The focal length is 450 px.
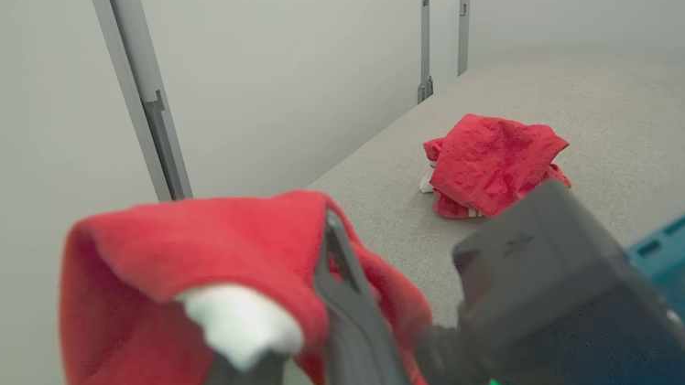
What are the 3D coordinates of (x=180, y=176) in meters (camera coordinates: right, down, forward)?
(-0.293, -0.029, 0.795)

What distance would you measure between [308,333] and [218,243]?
19mm

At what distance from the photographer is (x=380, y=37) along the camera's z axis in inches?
51.31

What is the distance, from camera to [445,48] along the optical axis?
154.2cm

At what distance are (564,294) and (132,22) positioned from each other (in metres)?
0.727

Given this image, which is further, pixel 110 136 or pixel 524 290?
pixel 110 136

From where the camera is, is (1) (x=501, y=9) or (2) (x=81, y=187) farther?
(1) (x=501, y=9)

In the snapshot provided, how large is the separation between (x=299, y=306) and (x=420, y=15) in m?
1.573

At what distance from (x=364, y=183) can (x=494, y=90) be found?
0.429 metres

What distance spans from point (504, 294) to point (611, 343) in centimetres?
1.9

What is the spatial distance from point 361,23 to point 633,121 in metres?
0.700

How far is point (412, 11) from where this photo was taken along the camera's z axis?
1.439 meters

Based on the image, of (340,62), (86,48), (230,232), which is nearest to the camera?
(230,232)

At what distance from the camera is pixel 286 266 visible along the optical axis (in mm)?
72

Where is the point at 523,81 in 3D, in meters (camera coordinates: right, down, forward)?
(0.372, -0.229, 0.943)

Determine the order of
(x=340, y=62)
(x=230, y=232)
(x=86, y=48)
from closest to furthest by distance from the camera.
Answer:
(x=230, y=232), (x=86, y=48), (x=340, y=62)

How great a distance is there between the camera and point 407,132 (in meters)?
0.819

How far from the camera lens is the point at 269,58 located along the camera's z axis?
92.1 centimetres

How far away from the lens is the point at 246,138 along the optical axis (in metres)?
0.918

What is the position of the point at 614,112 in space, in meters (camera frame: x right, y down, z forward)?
(0.451, -0.133, 0.763)

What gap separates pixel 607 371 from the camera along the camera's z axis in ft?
0.264

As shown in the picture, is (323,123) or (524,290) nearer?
(524,290)

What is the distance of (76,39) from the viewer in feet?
1.923
